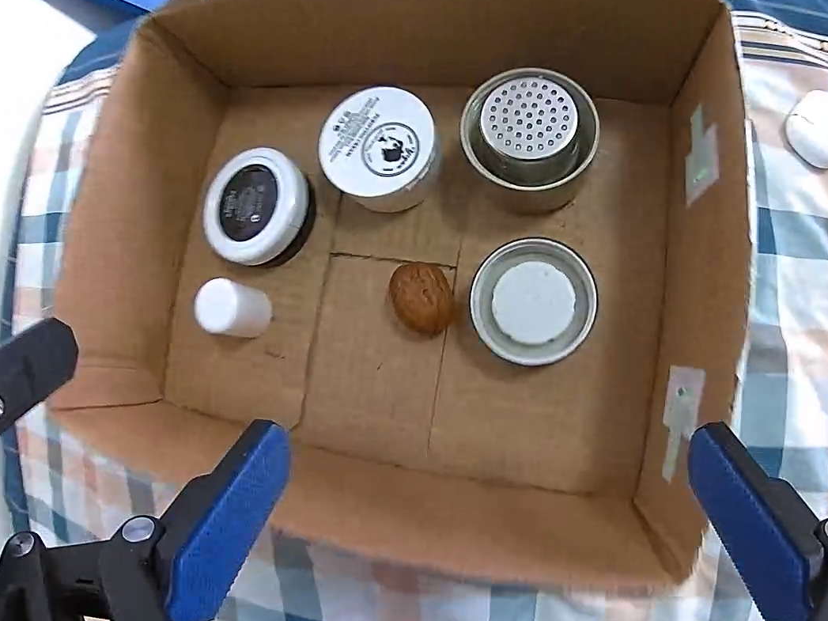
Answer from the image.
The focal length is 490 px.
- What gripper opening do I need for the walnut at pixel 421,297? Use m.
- Around 0.033 m.
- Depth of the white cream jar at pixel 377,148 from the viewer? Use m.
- Around 0.253 m.
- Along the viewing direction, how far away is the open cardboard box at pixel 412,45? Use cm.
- Around 25.4 cm.
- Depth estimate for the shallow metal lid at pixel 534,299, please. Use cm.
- Around 24.5 cm.
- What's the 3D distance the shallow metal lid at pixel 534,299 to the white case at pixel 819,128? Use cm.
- Around 22.1 cm.
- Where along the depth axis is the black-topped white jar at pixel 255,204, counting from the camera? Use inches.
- Around 10.5 in.
